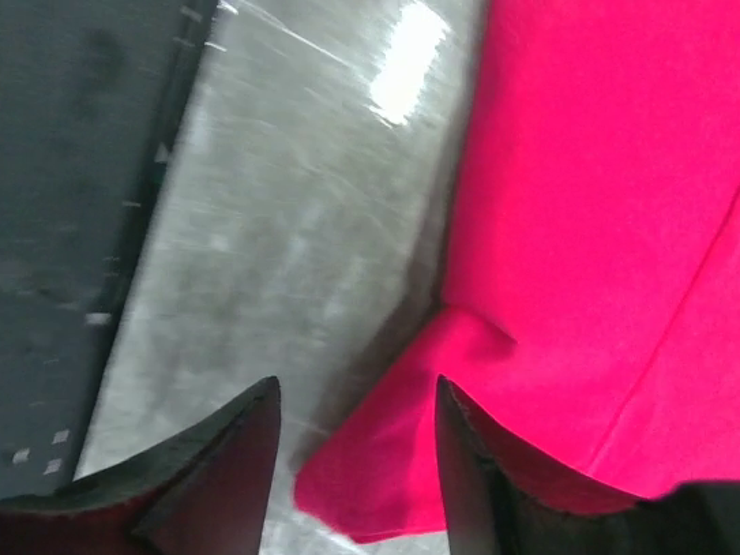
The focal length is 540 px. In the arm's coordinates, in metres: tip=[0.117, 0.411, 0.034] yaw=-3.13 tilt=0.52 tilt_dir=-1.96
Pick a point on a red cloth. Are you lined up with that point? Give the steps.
Red cloth: at (619, 317)
Going straight down, the gripper lands at: (344, 359)
Offset right in the image: about 0.090 m
Offset up in the image: about 0.010 m
Image right, in the arm's axes = (cos(yaw), sin(yaw)) = (cos(-3.13), sin(-3.13)) = (-1.000, -0.012)
Image up, in the arm's axes = (-sin(yaw), cos(yaw)) = (0.012, -1.000)
Move = offset right * image right + offset up * image up = 0.090 * (-1.000, -0.012) + 0.010 * (0.012, -1.000) = (-0.090, -0.011) m
Target = tip + move = (0.117, 0.411) + (-0.090, -0.011) = (0.027, 0.400) m
Distance to move = sqrt((-0.090)^2 + (-0.011)^2) = 0.091 m
Lined up (within 0.02 m)? 0.091 >= 0.02, so no
